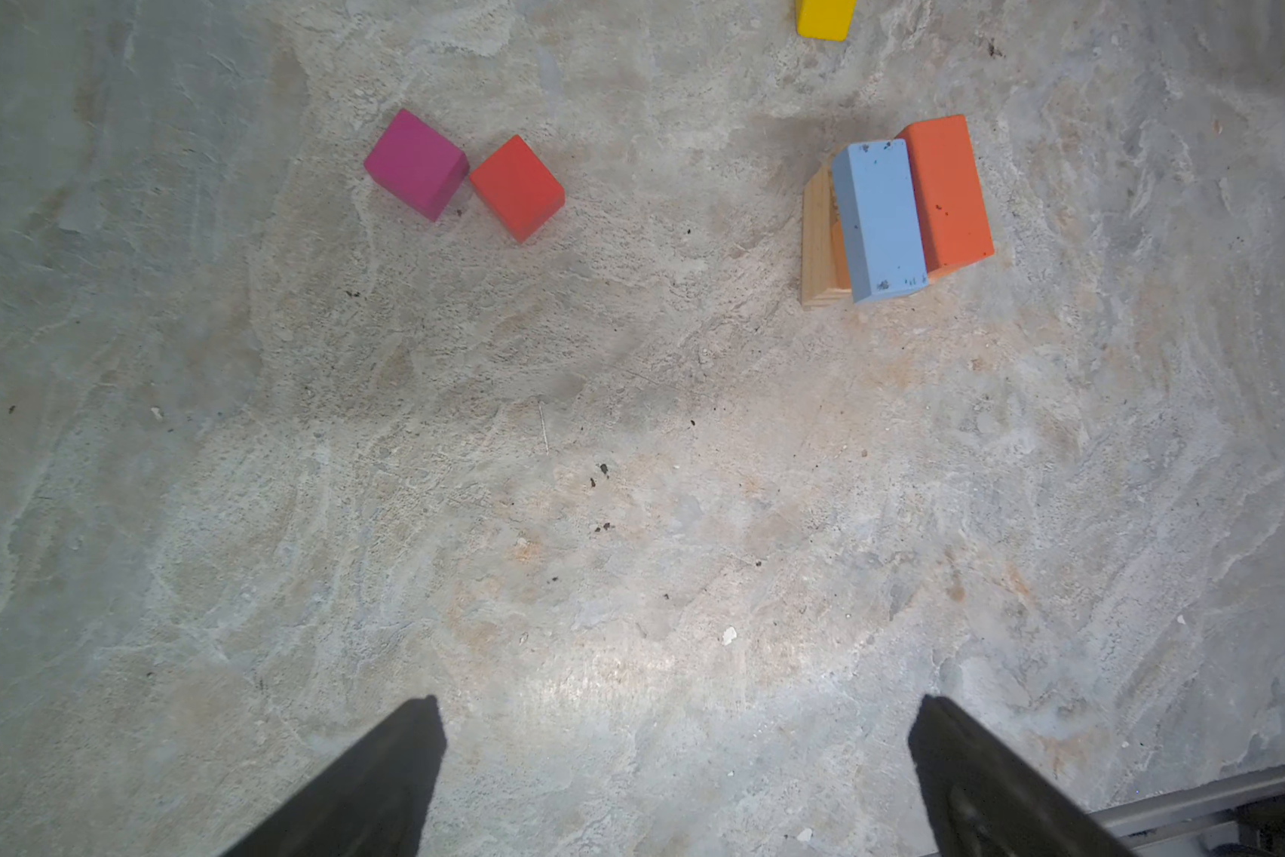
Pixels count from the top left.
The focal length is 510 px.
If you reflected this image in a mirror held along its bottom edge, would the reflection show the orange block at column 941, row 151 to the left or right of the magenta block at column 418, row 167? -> right
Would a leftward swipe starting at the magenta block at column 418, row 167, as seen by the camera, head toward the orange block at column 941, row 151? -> no
